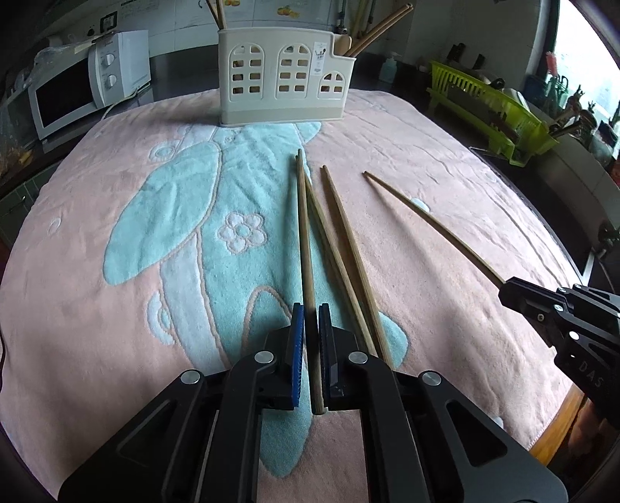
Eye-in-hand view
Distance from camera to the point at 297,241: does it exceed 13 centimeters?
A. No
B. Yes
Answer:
B. Yes
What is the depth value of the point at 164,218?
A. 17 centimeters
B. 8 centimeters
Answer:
A. 17 centimeters
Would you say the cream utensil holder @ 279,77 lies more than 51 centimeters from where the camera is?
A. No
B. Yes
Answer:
A. No
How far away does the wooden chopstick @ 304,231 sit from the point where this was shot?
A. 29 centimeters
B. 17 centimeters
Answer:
B. 17 centimeters
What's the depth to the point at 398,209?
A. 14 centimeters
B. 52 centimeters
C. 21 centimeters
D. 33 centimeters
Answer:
C. 21 centimeters
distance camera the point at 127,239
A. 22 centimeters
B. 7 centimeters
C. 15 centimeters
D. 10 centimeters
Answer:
C. 15 centimeters
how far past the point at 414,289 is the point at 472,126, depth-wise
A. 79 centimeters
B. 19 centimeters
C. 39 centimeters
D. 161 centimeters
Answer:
C. 39 centimeters
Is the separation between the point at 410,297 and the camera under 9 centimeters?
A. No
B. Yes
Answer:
A. No
